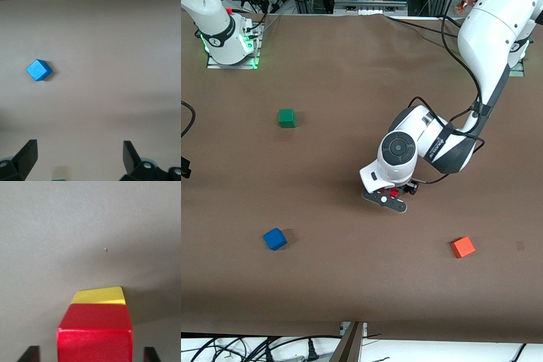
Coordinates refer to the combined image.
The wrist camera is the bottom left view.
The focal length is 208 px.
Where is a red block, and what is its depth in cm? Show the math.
Location: (95, 353)
Opposite edges: (57, 348), (131, 348)
Apparent span = 131 - 57 = 74 px
Real span ≈ 4.8 cm
Distance = focal length × real span / apparent span = 208 × 4.8 / 74 = 13.5 cm
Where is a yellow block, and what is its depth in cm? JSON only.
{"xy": [99, 296], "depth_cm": 20.1}
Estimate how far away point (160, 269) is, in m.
0.225
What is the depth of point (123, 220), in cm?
21.4
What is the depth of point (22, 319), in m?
0.237
